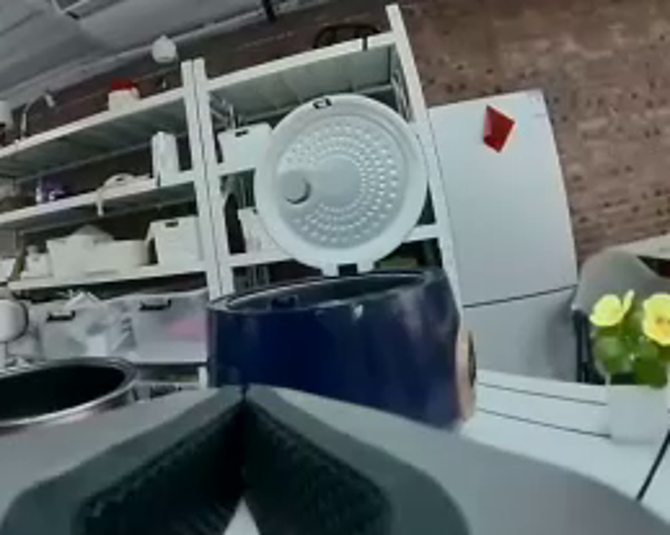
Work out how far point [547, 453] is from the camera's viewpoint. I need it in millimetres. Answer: about 409 mm
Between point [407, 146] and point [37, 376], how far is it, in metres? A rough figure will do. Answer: about 0.62 m
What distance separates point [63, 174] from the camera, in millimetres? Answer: about 2352 mm
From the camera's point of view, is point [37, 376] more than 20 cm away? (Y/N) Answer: Y
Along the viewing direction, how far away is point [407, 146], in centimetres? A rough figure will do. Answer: about 55 cm
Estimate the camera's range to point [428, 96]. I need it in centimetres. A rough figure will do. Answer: about 214 cm
